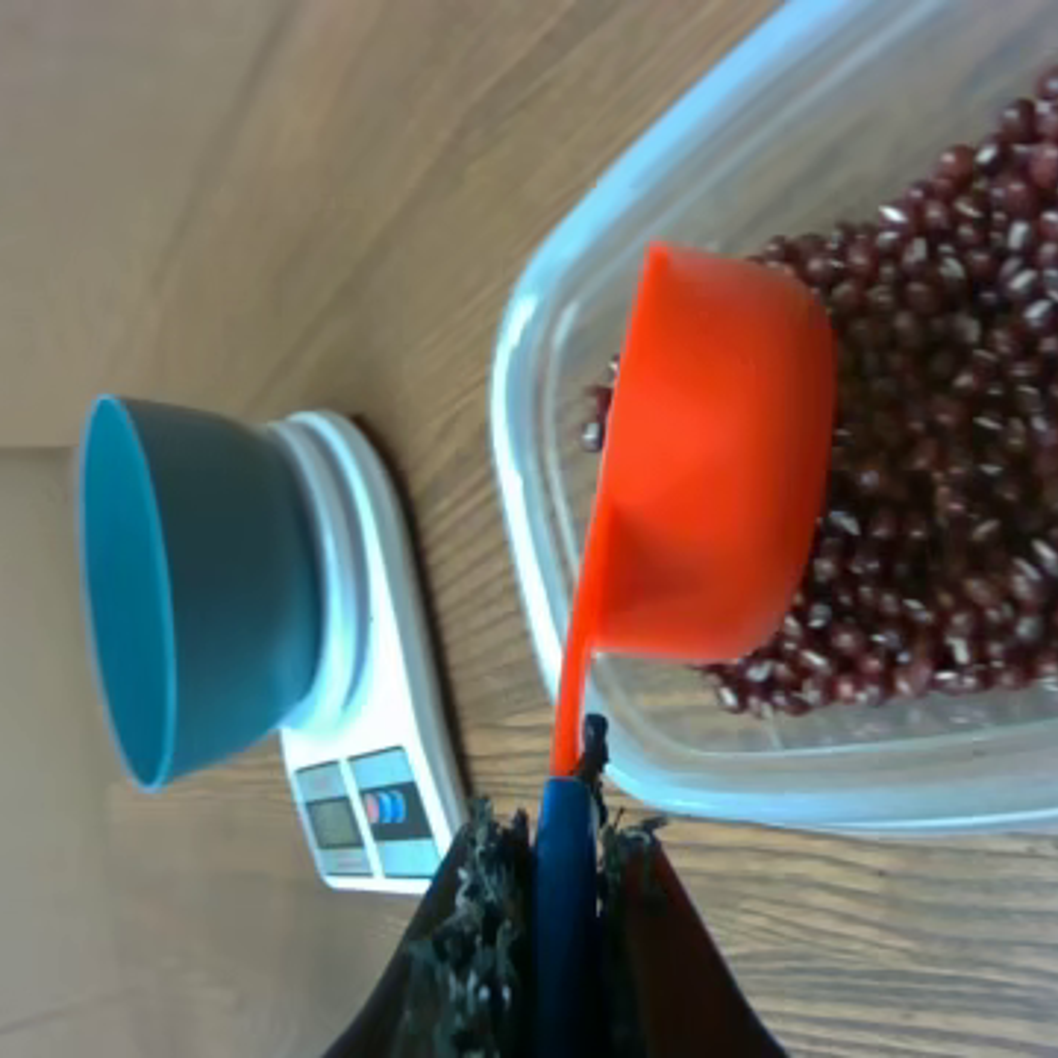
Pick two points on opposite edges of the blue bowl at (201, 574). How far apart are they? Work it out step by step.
Actual size: about 13.9 cm
Edge pixels: (181, 409), (222, 759)
Size in pixels = sqrt((222 - 181)^2 + (759 - 409)^2) = 352 px
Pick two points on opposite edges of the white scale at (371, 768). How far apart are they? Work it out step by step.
Actual size: about 21.0 cm
Edge pixels: (298, 416), (397, 891)
Size in pixels = sqrt((397 - 298)^2 + (891 - 416)^2) = 485 px
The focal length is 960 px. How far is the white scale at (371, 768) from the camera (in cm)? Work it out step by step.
Depth = focal length * actual size / size in pixels = 960 * 21.0 / 485 = 41.6 cm
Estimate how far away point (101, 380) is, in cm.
91.0
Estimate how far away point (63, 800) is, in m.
1.05
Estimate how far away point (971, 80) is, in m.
0.15
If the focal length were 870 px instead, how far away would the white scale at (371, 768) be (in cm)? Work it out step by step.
Depth = focal length * actual size / size in pixels = 870 * 21.0 / 485 = 37.7 cm
